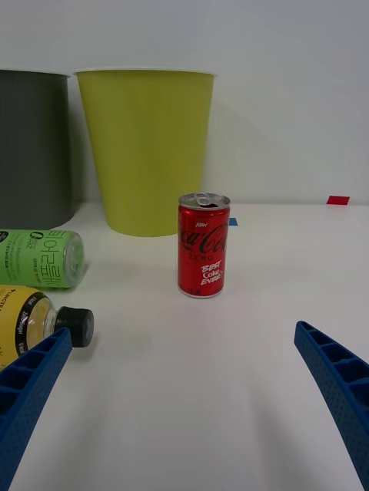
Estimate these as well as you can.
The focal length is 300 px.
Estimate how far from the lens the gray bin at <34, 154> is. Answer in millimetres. 432 millimetres.
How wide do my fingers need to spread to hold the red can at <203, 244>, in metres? 0.050 metres.
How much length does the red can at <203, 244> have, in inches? 4.4 inches.
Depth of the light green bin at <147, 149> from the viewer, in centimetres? 40.5 centimetres.
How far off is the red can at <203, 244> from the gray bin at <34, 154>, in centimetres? 30.1 centimetres.
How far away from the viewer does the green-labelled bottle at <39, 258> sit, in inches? 12.1 inches.
